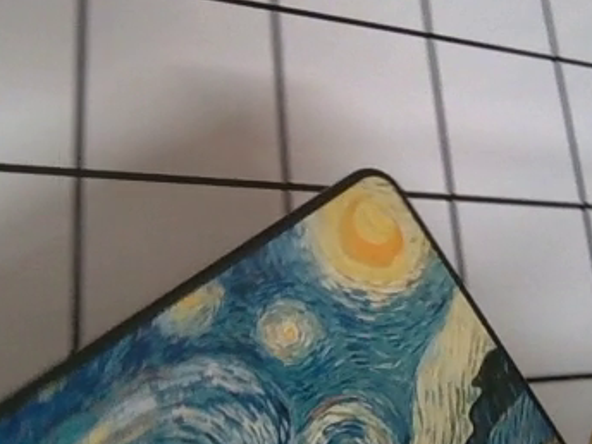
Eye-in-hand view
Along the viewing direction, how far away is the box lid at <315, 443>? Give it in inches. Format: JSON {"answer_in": 8.6}
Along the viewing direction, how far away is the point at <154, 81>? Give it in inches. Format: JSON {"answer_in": 12.7}
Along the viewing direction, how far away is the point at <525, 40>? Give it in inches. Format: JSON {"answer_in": 17.2}
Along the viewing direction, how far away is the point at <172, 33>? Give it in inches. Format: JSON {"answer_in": 13.1}
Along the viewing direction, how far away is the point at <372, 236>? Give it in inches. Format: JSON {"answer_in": 9.7}
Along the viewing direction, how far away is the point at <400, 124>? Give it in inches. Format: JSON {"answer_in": 14.8}
